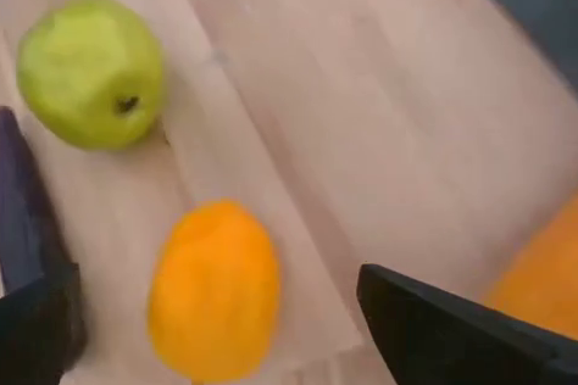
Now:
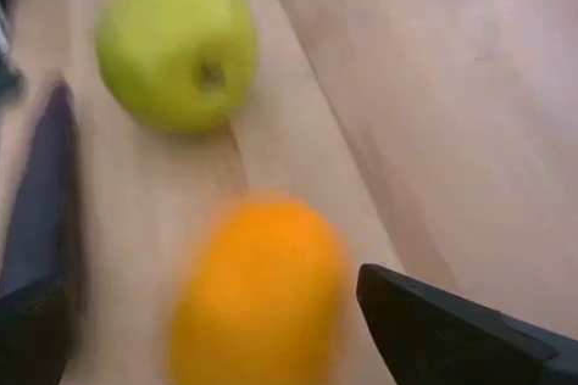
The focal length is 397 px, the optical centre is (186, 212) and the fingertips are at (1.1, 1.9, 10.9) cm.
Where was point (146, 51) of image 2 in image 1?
[67, 104]
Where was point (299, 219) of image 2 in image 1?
[232, 221]
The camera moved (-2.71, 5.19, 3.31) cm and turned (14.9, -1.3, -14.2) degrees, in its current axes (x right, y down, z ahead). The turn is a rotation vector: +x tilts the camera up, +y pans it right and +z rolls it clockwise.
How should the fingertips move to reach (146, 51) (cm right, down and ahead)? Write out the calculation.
In image 1: (67, 104)
Lens distortion: small
With the camera's turn undone = (67, 104) rotated by (-14.9, 1.3, 14.2) degrees = (98, 186)
Shift in y = 186 - 51 = 135 px
Pixels from centre = 186 - 212 = -26 px
Depth = (focal length * move down - pixels from centre * move ahead) / shift = (397 * 5.19 - (-26) * 3.31) / 135 = (2060.43 - (-86.06)) / 135 = 2146.49 / 135 = 15.9 cm
Right of the camera = (x - centre x) * depth / focal length = (146 - 186) * 15.9 / 397 = -1.6 cm
Down from the camera = (y - centre y) * depth / focal length = (51 - 212) * 15.9 / 397 = -6.4 cm
From the fingertips = (right, down, depth) - fingertips = (-1.6, -6.4, 15.9) - (1.1, 1.9, 10.9) = (-2.7, -8.3, 5.0) cm
Would closing now pinch that exact spot? no
